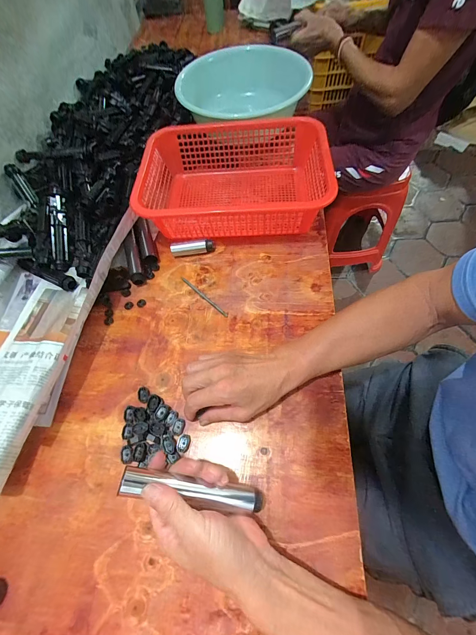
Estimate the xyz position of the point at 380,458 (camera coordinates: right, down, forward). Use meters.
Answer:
(0.219, 0.217, 0.418)

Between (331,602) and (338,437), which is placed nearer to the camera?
(331,602)

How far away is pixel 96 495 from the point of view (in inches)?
13.31

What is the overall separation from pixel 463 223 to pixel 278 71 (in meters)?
1.159

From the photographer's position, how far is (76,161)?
54.4 centimetres

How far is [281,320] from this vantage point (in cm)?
42.9

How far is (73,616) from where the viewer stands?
288 mm

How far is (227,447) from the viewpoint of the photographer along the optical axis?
351mm

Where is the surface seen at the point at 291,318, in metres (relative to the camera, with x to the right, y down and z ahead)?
(0.085, 0.001, 0.429)

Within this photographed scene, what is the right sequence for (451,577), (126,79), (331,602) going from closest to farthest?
(331,602)
(451,577)
(126,79)

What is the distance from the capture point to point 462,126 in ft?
4.491

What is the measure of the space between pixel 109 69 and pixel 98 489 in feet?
3.211

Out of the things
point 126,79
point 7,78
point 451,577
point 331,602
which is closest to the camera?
point 331,602

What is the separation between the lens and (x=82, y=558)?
310mm

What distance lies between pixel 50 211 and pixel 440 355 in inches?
28.37

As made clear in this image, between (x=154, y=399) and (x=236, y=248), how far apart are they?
0.292 m

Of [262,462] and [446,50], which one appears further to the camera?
[446,50]

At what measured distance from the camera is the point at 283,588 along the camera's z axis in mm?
245

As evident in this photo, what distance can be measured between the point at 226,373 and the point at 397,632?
275mm

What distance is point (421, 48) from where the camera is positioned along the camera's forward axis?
519 mm

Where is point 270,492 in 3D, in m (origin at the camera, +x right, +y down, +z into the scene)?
(0.039, 0.209, 0.324)

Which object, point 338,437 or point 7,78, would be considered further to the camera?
point 7,78

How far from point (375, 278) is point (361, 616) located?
1.143 m
